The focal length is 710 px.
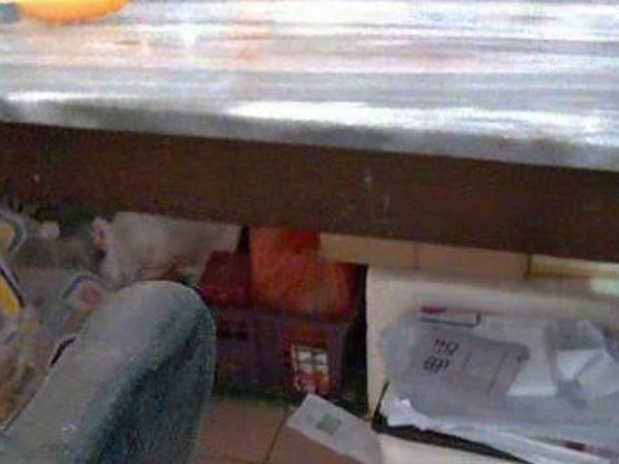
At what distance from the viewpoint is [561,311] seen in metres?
0.932

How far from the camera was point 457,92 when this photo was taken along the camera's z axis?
1.420 feet

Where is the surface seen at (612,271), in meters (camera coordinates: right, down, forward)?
(0.437, 0.056, 0.970)

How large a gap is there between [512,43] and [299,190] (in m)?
0.206

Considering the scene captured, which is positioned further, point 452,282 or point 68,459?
point 452,282

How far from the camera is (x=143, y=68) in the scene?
0.495 m

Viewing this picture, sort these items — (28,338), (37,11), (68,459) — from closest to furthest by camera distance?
(68,459) < (37,11) < (28,338)

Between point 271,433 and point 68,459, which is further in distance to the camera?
point 271,433

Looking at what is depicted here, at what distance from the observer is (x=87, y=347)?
8.1cm

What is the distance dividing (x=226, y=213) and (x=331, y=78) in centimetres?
11.6

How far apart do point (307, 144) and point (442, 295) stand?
1.931 feet

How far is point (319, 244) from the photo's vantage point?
106.1 cm

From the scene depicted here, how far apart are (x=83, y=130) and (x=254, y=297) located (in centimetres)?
67.3

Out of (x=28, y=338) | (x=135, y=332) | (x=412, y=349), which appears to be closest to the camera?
(x=135, y=332)

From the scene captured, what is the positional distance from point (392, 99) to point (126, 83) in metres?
0.168

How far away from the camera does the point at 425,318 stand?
953 mm

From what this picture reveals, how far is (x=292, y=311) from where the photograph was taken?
3.674 feet

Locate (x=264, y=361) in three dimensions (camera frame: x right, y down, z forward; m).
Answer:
(-0.072, 0.214, 1.166)

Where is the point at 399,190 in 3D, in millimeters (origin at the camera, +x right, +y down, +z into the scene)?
(57, -26, 446)

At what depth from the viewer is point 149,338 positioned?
82 mm

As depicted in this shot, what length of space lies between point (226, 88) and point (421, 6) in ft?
0.860

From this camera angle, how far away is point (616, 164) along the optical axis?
0.370 meters

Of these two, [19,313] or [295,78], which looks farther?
[19,313]
